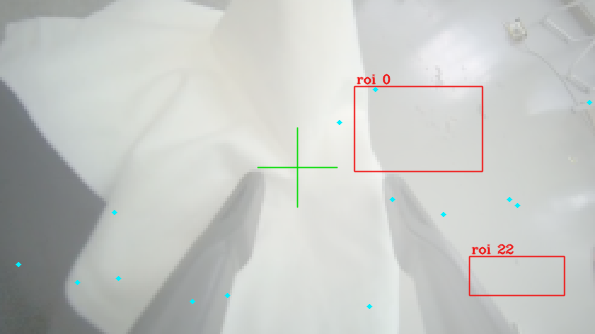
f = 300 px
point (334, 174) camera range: 0.124 m
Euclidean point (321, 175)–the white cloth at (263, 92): 0.041 m
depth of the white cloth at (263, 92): 0.122 m
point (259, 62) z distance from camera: 0.120 m
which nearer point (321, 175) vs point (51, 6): Point (321, 175)
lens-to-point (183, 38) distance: 0.135 m
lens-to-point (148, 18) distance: 0.139 m
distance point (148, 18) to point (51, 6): 0.059 m
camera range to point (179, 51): 0.132 m
